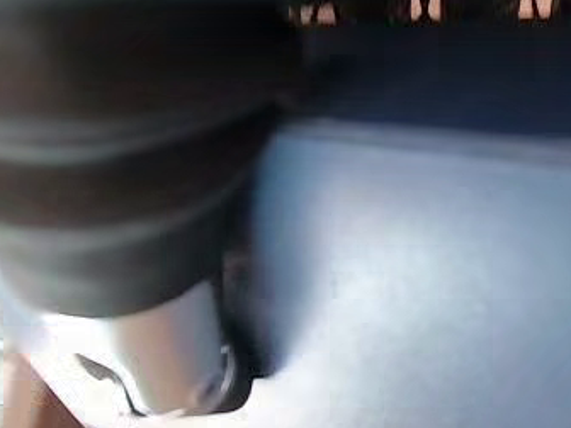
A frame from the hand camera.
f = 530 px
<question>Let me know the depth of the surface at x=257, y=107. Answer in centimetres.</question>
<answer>The depth is 6.6 cm.</answer>
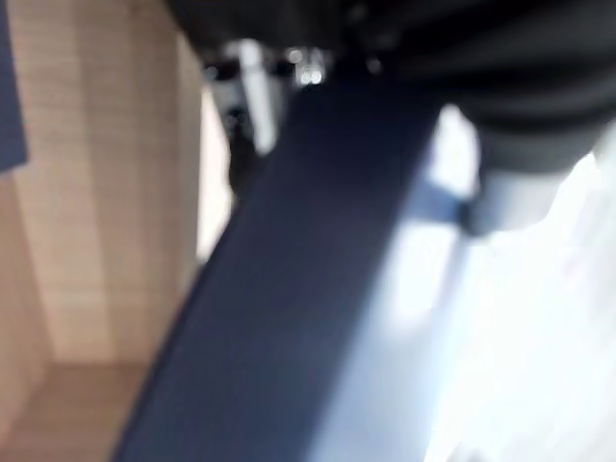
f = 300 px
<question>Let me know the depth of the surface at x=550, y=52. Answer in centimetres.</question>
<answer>The depth is 4.8 cm.</answer>
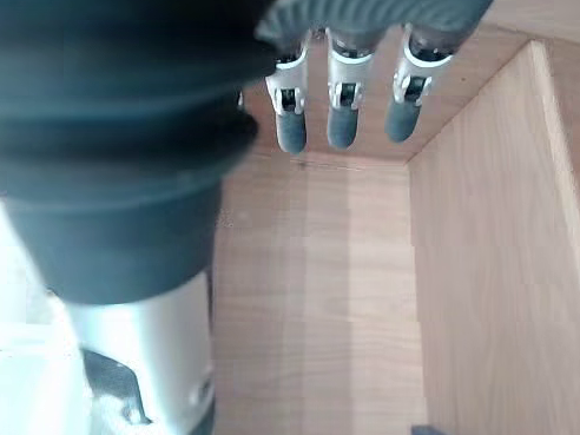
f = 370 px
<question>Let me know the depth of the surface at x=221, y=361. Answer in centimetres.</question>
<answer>The depth is 43.3 cm.</answer>
